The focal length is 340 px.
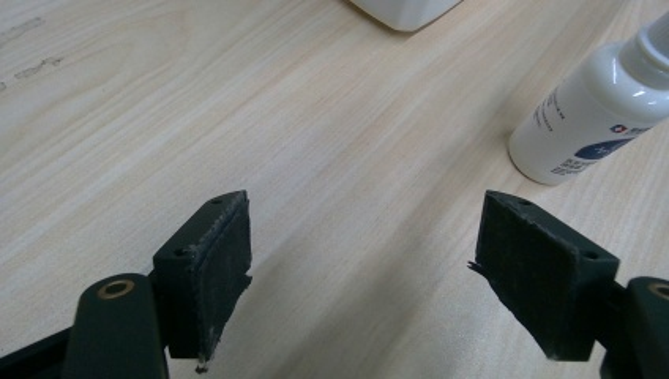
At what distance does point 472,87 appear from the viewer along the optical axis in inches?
6.52

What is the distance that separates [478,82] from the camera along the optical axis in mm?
168

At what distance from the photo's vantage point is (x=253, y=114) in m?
0.14

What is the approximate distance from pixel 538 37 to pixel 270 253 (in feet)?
0.61

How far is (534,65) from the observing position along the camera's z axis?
178 millimetres

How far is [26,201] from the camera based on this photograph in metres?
0.12

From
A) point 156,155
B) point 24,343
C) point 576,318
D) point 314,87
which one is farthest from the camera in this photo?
point 314,87

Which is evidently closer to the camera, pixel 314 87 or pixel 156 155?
pixel 156 155

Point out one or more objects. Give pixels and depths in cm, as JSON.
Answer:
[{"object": "small white bottle", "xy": [589, 116], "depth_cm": 11.1}]

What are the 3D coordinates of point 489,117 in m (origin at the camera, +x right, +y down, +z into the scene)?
(0.073, -0.033, 0.159)

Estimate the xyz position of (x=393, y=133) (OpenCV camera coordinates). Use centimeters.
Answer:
(2.6, -2.4, 14.9)

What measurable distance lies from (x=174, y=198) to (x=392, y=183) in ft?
0.27

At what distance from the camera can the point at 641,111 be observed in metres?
0.10

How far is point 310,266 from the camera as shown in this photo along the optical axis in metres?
0.12

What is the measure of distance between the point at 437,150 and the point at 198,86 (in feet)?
0.35

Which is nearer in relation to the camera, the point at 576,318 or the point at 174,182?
the point at 576,318

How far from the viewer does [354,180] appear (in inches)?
5.38
